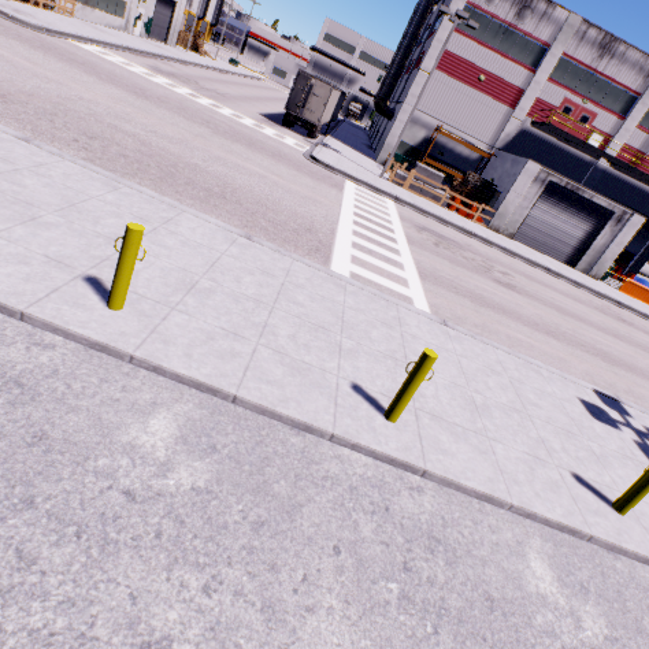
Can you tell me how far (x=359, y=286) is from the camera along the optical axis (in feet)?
33.0

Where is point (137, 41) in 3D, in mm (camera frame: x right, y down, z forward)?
(-16149, -24544, 36676)

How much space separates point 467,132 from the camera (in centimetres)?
3353

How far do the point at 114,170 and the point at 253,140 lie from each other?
1269cm

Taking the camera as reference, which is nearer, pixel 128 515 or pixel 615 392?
pixel 128 515

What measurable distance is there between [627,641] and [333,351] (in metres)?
4.94

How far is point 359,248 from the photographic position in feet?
44.7

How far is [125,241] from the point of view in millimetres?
5304

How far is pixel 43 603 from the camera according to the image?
3.16m

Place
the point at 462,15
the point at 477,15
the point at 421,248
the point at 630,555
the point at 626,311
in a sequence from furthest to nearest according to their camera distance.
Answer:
1. the point at 477,15
2. the point at 626,311
3. the point at 462,15
4. the point at 421,248
5. the point at 630,555

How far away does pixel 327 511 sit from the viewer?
15.6 ft

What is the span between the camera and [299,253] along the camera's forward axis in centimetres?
1103

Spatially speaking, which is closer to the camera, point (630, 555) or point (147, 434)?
point (147, 434)

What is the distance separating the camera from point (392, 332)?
8.80 metres

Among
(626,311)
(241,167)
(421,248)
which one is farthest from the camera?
(626,311)

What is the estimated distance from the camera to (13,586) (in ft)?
10.4

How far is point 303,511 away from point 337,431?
47.4 inches

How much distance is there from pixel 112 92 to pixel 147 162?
8.32 metres

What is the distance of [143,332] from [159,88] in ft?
74.4

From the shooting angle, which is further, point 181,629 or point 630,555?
point 630,555

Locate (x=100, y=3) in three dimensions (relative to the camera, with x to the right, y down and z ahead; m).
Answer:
(-18.92, -27.24, 35.70)

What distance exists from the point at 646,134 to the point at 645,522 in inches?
1466

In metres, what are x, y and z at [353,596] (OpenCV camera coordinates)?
(0.27, 2.43, 4.11)
